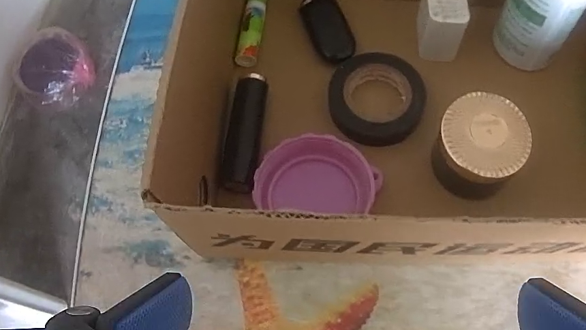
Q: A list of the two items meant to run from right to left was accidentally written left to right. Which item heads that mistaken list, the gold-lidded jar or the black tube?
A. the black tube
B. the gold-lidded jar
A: A.
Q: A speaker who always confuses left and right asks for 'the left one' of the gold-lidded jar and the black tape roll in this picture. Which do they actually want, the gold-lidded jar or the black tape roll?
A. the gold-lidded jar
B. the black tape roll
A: A.
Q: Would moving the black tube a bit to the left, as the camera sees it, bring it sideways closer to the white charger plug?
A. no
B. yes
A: A.
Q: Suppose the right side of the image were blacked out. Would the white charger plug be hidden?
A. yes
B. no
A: A.
